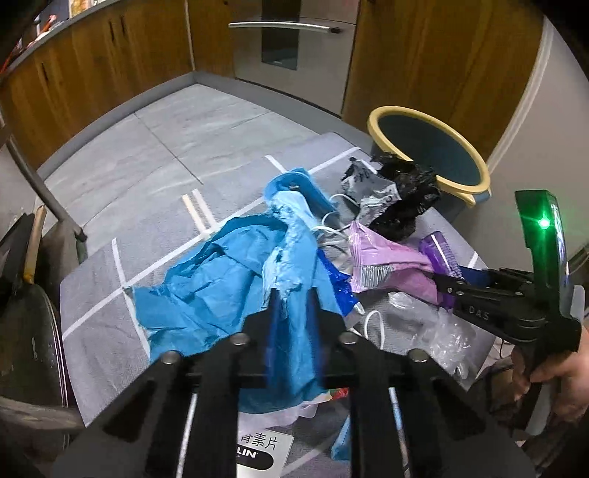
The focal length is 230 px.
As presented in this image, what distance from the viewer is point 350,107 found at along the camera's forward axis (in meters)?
0.570

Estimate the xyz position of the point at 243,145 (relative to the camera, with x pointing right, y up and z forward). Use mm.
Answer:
(-164, 321, 695)

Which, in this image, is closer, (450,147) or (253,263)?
(253,263)

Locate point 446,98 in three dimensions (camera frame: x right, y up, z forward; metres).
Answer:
(0.351, 0.328, 0.348)

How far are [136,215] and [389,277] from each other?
0.639 meters

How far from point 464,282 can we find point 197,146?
2.677 ft

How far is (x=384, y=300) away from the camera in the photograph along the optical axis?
206 mm

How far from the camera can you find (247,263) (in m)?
0.147

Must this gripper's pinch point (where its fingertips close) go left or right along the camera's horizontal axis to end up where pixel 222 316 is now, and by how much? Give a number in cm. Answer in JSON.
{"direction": "left", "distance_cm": 4.2}

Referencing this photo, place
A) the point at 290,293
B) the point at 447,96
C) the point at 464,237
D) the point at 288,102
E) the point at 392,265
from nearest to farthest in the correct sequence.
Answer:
1. the point at 290,293
2. the point at 392,265
3. the point at 447,96
4. the point at 464,237
5. the point at 288,102

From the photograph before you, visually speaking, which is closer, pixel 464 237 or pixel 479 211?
pixel 479 211

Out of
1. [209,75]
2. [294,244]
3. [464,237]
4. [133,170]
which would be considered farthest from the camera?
[209,75]

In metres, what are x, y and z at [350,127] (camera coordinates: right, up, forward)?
(0.180, 0.357, 0.625)

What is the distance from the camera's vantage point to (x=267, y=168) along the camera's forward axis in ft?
0.973

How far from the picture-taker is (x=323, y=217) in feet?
0.780

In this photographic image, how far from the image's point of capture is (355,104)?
551 millimetres

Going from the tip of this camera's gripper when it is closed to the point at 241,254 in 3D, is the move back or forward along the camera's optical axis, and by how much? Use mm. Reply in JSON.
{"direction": "forward", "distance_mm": 21}

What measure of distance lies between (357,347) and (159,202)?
0.642m

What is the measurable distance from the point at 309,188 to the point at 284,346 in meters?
0.168

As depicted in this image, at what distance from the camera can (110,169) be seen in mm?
644

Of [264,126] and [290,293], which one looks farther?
[264,126]

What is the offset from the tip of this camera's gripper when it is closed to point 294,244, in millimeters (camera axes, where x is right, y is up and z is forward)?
(1, 33, 10)

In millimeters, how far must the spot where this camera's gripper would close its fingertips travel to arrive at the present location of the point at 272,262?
26

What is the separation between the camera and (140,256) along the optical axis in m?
0.217

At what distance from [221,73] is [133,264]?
3.612 feet

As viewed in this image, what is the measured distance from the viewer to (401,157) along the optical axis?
26.0 centimetres

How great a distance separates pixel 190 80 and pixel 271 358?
1.554 m
